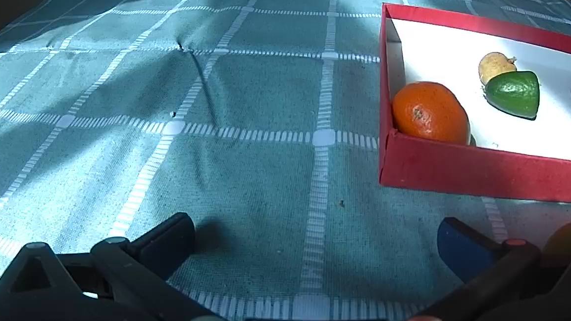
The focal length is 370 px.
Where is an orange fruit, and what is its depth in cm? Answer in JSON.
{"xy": [426, 110], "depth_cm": 16.3}
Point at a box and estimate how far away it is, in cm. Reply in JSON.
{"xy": [517, 157], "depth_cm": 14.9}
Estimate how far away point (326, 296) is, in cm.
13.1
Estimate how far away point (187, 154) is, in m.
0.193
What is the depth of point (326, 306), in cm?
12.7
